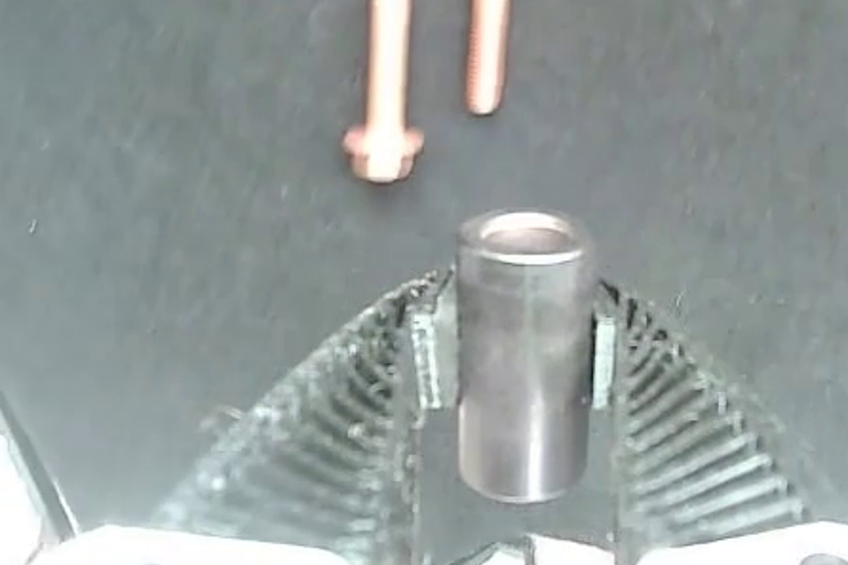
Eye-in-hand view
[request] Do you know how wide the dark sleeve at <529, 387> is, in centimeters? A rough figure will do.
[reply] My estimate is 2 cm.
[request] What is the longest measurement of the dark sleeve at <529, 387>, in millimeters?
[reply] I'd say 41 mm.
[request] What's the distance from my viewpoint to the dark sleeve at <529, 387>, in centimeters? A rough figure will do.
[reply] 12 cm.
